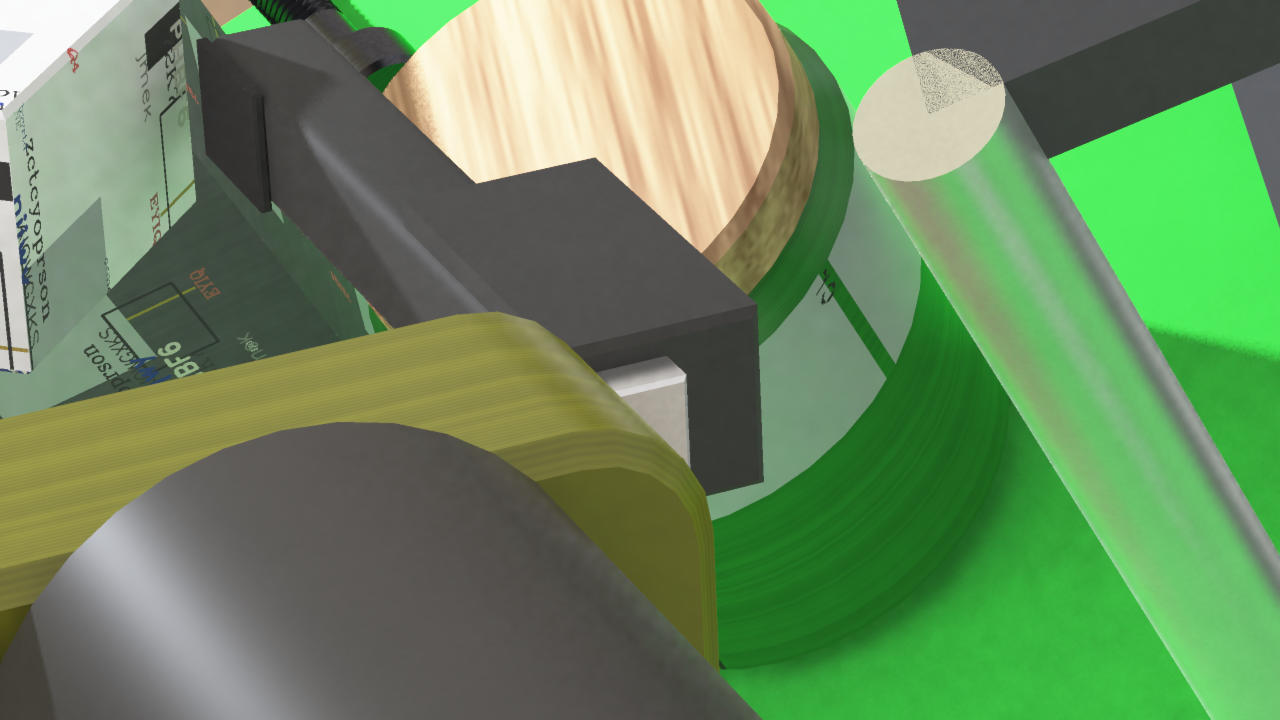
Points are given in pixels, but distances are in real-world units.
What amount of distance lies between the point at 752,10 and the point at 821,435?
0.07 meters

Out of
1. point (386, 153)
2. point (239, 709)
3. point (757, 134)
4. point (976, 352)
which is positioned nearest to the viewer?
point (239, 709)

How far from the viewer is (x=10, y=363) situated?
647 mm

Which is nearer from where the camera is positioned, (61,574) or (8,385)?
(61,574)

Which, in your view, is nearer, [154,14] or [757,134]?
[154,14]

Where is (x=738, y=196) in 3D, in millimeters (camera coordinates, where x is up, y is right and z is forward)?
(26, 16, 905)

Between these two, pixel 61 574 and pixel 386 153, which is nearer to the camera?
pixel 61 574

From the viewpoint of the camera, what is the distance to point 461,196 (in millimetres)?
622

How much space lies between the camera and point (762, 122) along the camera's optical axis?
0.91m

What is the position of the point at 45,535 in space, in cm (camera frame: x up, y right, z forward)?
(-1.6, -5.6, 52.9)

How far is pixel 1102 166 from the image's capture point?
1.01 m

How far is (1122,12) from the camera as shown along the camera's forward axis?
2.005 feet

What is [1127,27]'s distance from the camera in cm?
61.0

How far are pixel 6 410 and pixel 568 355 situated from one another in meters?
0.44

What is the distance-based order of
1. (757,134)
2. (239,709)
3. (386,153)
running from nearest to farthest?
(239,709), (386,153), (757,134)

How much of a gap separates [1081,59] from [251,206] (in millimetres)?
386

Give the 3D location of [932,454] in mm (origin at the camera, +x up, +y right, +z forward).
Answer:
(-16, 50, 956)

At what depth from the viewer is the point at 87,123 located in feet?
2.15

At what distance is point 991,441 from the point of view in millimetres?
973

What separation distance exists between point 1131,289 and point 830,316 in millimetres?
91

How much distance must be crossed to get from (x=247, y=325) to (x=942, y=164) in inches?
15.60

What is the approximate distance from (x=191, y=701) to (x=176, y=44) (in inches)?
7.70

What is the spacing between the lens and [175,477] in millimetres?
519
